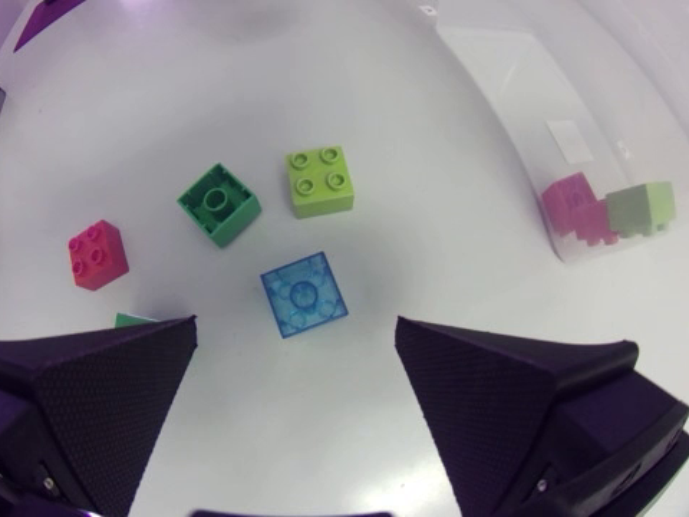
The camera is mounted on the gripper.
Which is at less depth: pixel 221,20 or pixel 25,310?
Looks like pixel 25,310.
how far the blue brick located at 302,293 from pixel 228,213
I get 61 mm.
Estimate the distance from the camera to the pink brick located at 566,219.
About 165 mm from the camera.
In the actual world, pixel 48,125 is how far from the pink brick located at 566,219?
Roughly 430 mm.
